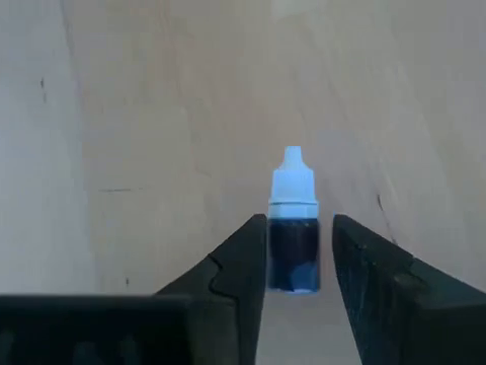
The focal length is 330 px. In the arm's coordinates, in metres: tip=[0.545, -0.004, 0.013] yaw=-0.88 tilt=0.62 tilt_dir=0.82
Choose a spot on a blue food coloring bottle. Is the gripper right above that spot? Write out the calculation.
Blue food coloring bottle: pixel (293, 238)
Spot straight below the gripper: (298, 236)
Offset right in the picture ≈ -0.002 m
Offset up in the picture ≈ -0.001 m
Picture right, in the arm's axes = (cos(yaw), sin(yaw)) = (cos(-0.88), sin(-0.88)) = (0.637, -0.771)
Picture up, in the arm's axes = (-sin(yaw), cos(yaw)) = (0.771, 0.637)
Move = offset right × picture right + offset up × picture up = -0.002 × (0.637, -0.771) + (-0.001) × (0.771, 0.637) = (-0.002, 0.001) m
New position = tip + move = (0.545, -0.004) + (-0.002, 0.001) = (0.543, -0.003) m
Length of the move = √((-0.002)² + 0.001²) = 0.002 m
Lined up (within 0.02 m)? 0.002 < 0.02, so yes
